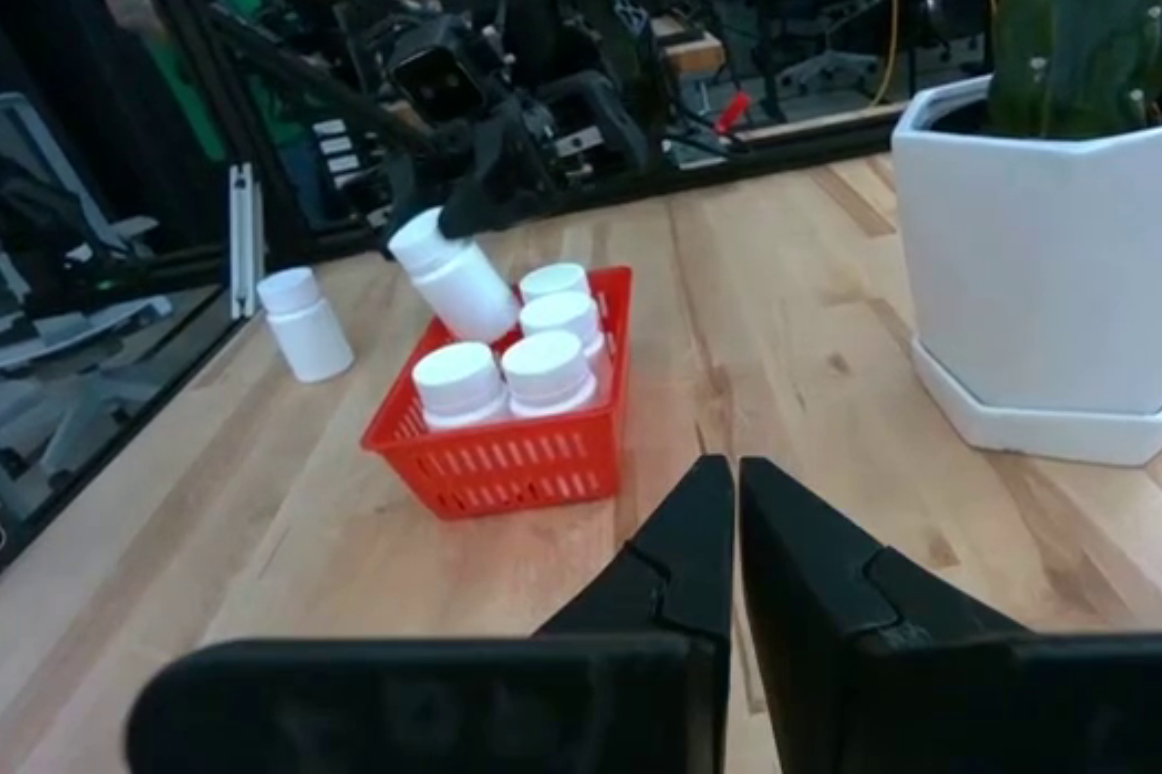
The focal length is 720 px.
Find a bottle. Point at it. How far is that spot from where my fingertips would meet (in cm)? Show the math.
Where the fingertips would meet: at (750, 493), depth ≈ 10.9 cm
Bottle: at (302, 321), depth ≈ 47.4 cm
Forward = object depth − fingertip depth = 47.4 − 10.9 = 36.5 cm
Right of the fingertips ≈ -26.1 cm
Down from the fingertips ≈ -5.1 cm
Distance = √(forward² + right² + down²) = √(36.5² + (-26.1)² + (-5.1)²) = 45.2 cm
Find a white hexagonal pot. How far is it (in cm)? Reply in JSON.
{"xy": [1074, 235], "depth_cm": 24.5}
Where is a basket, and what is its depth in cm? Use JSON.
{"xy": [514, 465], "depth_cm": 31.6}
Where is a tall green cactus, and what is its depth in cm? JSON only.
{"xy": [1085, 29], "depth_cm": 24.4}
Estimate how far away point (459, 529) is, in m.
0.338
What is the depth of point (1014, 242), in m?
0.261
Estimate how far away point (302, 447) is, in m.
0.422
